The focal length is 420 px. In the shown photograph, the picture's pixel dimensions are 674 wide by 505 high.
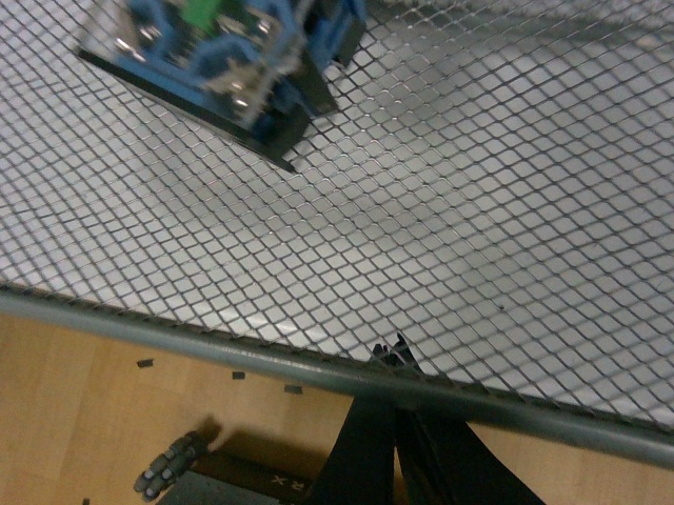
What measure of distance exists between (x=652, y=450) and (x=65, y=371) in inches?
43.13

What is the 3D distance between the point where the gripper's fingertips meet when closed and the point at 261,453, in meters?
0.848

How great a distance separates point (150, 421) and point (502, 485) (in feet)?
3.199

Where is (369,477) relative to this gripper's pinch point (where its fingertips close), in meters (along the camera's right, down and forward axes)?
(-0.003, 0.010, -0.038)

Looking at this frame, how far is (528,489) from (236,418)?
889 millimetres

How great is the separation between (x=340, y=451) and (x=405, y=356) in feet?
0.093

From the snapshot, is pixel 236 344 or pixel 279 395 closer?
pixel 236 344

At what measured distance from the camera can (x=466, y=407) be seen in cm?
7.8

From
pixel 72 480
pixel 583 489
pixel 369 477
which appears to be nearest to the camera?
pixel 369 477

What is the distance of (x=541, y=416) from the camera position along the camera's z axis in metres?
0.076

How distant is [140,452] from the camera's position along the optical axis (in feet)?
2.874

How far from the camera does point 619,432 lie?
2.85 inches

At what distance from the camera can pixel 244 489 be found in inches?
28.30

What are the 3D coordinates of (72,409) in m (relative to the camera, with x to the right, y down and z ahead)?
(-0.581, 0.334, 0.909)

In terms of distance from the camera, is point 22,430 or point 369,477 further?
point 22,430

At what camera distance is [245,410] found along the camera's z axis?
2.833 feet

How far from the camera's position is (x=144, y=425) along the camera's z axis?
0.882m

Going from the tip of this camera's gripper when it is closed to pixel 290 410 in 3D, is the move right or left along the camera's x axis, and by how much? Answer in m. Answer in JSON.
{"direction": "left", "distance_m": 0.105}

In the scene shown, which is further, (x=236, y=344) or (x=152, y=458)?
(x=152, y=458)

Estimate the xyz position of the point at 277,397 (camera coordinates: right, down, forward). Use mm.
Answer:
(-124, 289, 864)

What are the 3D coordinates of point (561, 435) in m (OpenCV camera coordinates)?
(0.040, 0.032, 0.075)

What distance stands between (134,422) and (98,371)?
13.8 centimetres

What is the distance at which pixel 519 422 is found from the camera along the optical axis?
0.077 metres

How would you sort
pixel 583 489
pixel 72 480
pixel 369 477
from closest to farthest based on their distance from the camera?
pixel 369 477 → pixel 583 489 → pixel 72 480

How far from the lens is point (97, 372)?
2.990 ft

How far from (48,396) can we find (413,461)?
110.0 cm

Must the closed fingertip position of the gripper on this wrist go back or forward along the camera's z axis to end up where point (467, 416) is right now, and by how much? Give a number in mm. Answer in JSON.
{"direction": "back", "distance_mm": 22}
